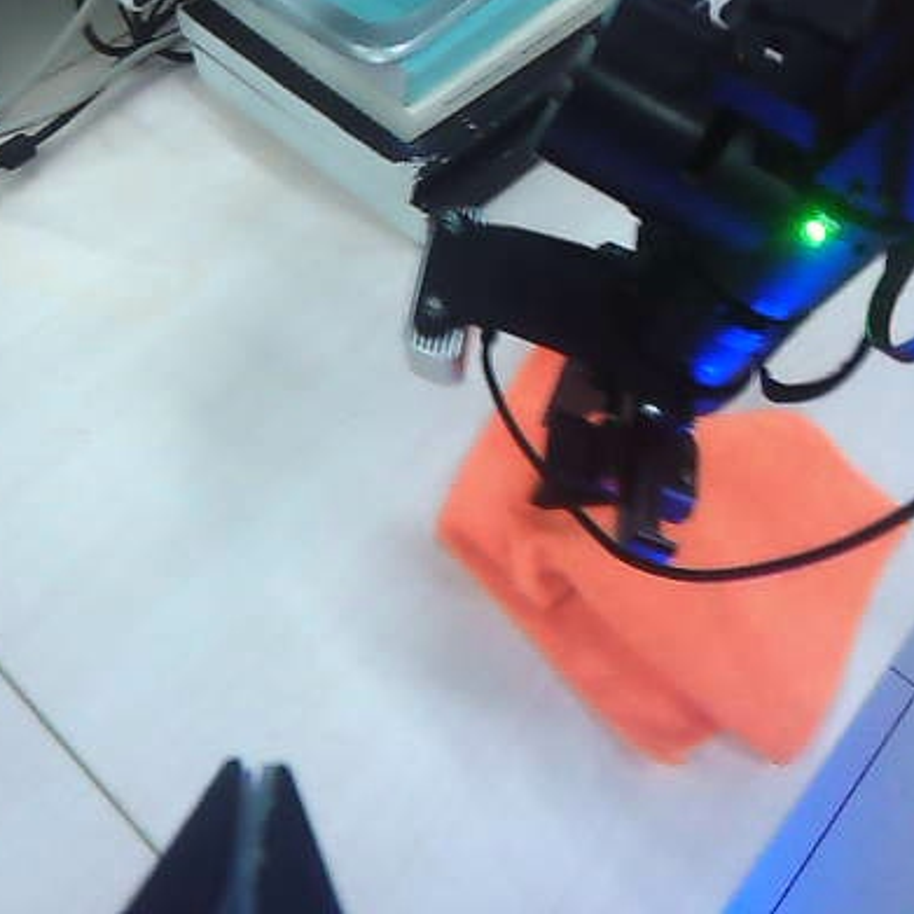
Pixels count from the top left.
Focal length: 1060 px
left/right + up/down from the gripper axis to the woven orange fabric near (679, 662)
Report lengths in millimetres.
153 millimetres right, then 280 millimetres down
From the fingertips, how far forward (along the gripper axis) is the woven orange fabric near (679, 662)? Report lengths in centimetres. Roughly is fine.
30 centimetres
